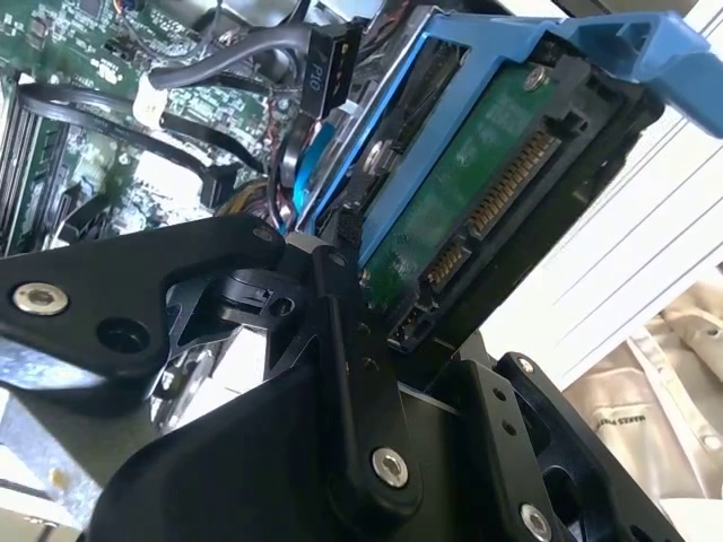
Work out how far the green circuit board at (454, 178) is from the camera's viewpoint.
0.110 metres
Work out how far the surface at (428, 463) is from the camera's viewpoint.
0.077 metres
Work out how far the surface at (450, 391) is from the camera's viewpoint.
0.104 metres
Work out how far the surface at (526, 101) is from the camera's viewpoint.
0.095 metres
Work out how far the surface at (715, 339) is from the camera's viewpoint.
0.635 metres
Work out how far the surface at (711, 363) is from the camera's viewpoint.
0.625 metres
